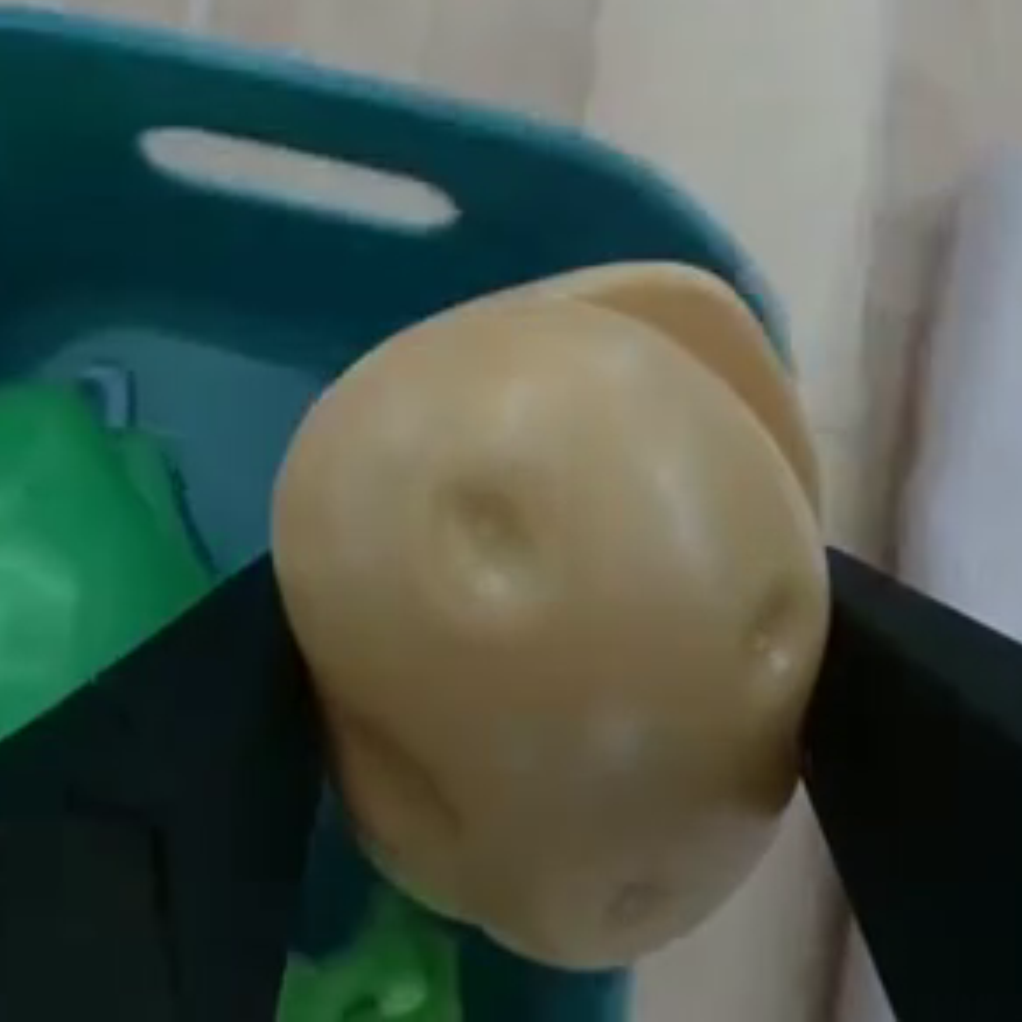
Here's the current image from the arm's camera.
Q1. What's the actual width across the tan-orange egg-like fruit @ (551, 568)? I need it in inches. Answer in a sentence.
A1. The tan-orange egg-like fruit @ (551, 568) has a width of 1.5 inches.

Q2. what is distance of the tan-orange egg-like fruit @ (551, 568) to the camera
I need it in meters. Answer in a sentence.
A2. Along the camera's viewing axis, the tan-orange egg-like fruit @ (551, 568) is 0.076 meters out.

